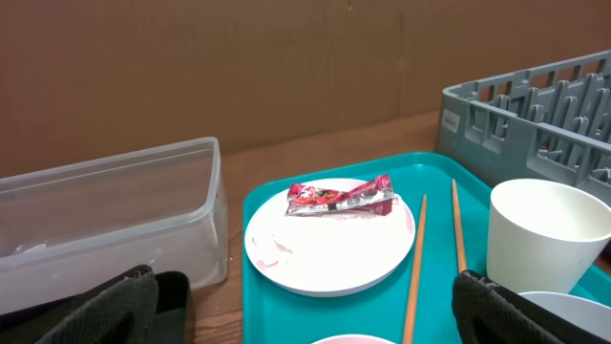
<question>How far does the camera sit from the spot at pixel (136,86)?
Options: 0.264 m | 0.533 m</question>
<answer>0.533 m</answer>
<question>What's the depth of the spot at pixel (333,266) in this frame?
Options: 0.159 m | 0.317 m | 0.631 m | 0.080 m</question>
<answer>0.317 m</answer>
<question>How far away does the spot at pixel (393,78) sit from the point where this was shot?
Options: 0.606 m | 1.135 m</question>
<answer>0.606 m</answer>
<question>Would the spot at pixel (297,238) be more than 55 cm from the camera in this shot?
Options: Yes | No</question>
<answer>No</answer>
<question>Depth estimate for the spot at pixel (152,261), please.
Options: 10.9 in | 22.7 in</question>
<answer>10.9 in</answer>
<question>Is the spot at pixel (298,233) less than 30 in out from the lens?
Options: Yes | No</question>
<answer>Yes</answer>
